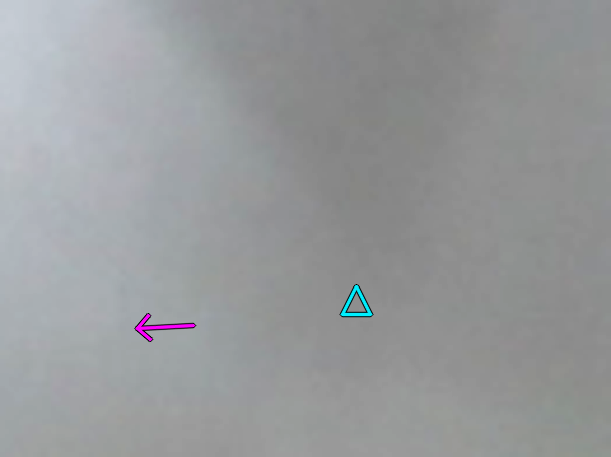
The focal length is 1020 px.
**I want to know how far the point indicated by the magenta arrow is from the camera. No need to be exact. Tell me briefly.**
I'd estimate 48 mm.

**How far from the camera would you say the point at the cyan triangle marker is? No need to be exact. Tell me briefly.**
Looks like 47 mm.

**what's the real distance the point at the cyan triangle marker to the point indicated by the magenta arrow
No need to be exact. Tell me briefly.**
~10 mm

